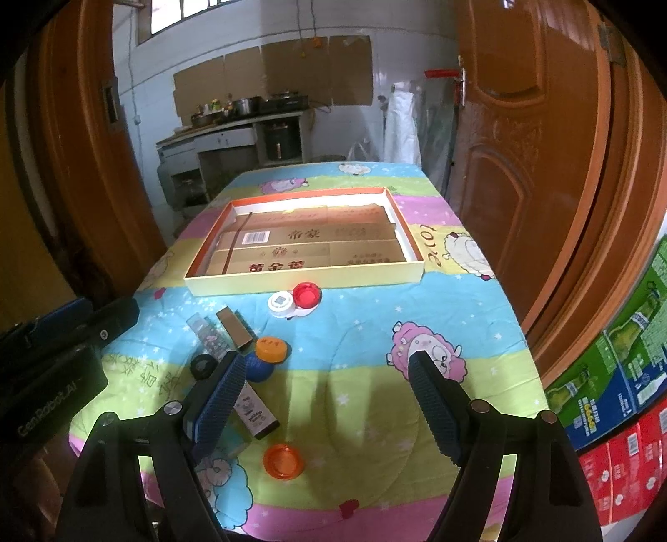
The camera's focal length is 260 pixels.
[INFO] nearest to cam (the spot at (x=196, y=160)|the spot at (x=148, y=250)): the spot at (x=148, y=250)
[INFO] distance from the spot at (x=256, y=99) to the spot at (x=301, y=288): 1857 mm
[INFO] the spot at (x=301, y=288) depth: 297 mm
[INFO] the spot at (x=273, y=355) range from camera: 226 mm
[INFO] point-to-point distance the spot at (x=148, y=250)–the spot at (x=281, y=412): 362 mm
[INFO] distance camera to the spot at (x=281, y=412): 200 mm
[INFO] closest to lens, the spot at (x=487, y=224) or the spot at (x=256, y=99): the spot at (x=487, y=224)
[INFO] distance from the spot at (x=273, y=355) to the spot at (x=196, y=160): 1989 mm
